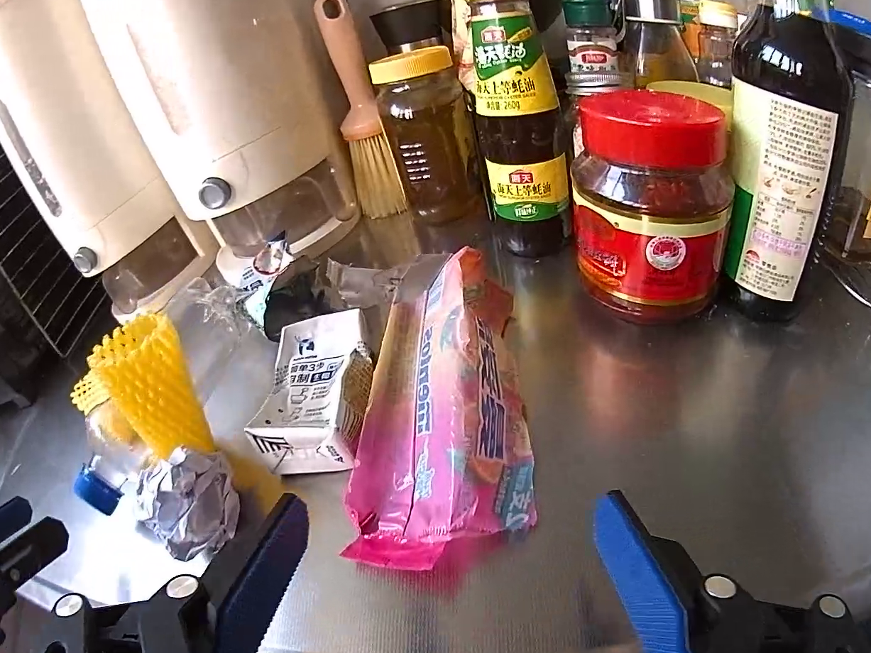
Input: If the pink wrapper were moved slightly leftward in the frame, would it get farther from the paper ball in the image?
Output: no
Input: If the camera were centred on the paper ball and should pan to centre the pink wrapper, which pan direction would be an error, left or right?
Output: left
